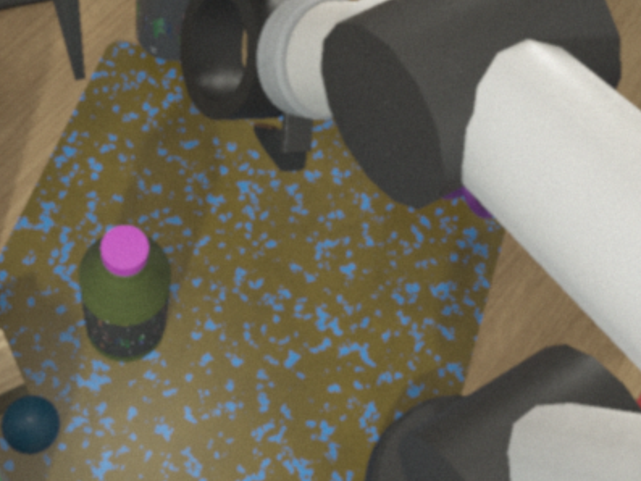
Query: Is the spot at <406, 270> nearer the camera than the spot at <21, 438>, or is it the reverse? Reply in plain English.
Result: Going with the spot at <21, 438>.
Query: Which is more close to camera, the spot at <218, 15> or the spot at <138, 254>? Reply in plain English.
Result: The closer one is the spot at <138, 254>.
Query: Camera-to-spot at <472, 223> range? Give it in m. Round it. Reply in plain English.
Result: It's roughly 0.86 m from the lens.
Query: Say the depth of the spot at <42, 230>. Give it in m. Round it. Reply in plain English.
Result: Maybe 0.79 m.
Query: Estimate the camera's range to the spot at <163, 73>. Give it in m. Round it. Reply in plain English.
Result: I'd estimate 0.86 m.
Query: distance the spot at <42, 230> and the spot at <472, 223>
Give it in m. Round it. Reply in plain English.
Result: Somewhere around 0.36 m.
